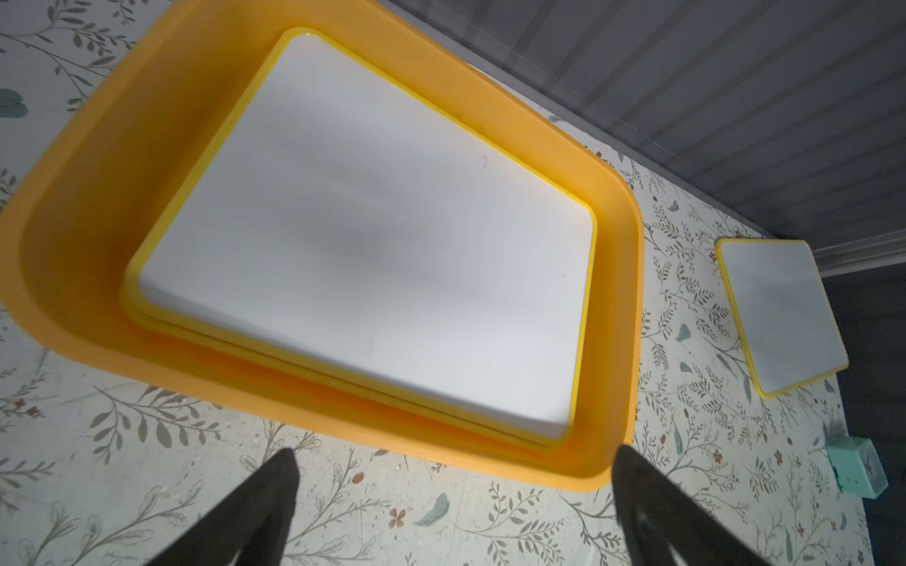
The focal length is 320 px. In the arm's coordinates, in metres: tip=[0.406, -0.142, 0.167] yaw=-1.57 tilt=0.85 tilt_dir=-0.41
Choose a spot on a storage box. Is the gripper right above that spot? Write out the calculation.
Storage box: at (88, 206)
Where the gripper would land: (390, 431)
Gap right in the picture ≈ -0.143 m
Gap up in the picture ≈ 0.096 m
Picture right, in the arm's axes = (cos(yaw), sin(yaw)) = (cos(-1.57), sin(-1.57)) = (0.001, -1.000)
Picture up, in the arm's axes = (-sin(yaw), cos(yaw)) = (1.000, 0.001)
Move = gap right × picture right + gap up × picture up = -0.143 × (0.001, -1.000) + 0.096 × (1.000, 0.001) = (0.096, 0.143) m
Goal = tip + move = (0.406, -0.142) + (0.096, 0.143) = (0.502, 0.001) m
Distance to move = √(0.096² + 0.143²) = 0.172 m
Lined up (within 0.02 m)? 0.172 ≥ 0.02, so no
